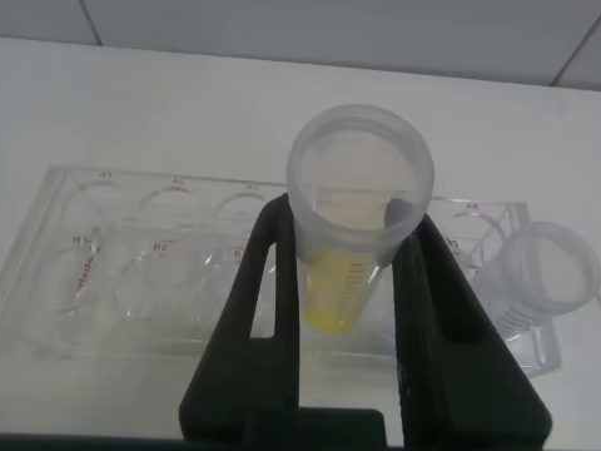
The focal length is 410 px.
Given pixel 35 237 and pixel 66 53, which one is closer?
pixel 35 237

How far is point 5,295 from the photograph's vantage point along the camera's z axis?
9.70 inches

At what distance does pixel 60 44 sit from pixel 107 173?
157 millimetres

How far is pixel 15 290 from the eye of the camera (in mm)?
248

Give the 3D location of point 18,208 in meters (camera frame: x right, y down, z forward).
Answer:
(-0.191, -0.011, 0.277)

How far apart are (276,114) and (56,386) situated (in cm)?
23.4

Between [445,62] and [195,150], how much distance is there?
219 millimetres

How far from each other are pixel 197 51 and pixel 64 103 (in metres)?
0.12

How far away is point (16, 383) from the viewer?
0.22 metres

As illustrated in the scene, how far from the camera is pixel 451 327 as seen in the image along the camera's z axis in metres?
0.09

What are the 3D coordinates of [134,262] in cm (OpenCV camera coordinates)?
(-10.3, 2.3, 25.4)

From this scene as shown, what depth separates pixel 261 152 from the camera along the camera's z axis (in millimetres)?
307

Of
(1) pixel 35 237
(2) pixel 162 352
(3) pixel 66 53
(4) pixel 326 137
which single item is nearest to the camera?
(4) pixel 326 137

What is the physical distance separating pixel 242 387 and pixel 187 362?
172mm

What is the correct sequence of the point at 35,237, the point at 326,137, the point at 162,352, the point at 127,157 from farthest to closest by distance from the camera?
the point at 127,157
the point at 35,237
the point at 162,352
the point at 326,137

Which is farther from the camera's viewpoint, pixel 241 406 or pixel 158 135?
pixel 158 135

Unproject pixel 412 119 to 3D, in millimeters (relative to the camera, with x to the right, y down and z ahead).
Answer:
(90, -85, 326)

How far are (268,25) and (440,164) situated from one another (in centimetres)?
17.5

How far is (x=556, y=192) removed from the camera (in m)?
0.29

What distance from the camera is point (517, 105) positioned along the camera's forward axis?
33.8 centimetres

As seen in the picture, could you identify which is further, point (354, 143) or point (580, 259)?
point (580, 259)

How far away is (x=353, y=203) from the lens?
0.10 m

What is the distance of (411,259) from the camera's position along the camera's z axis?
99mm
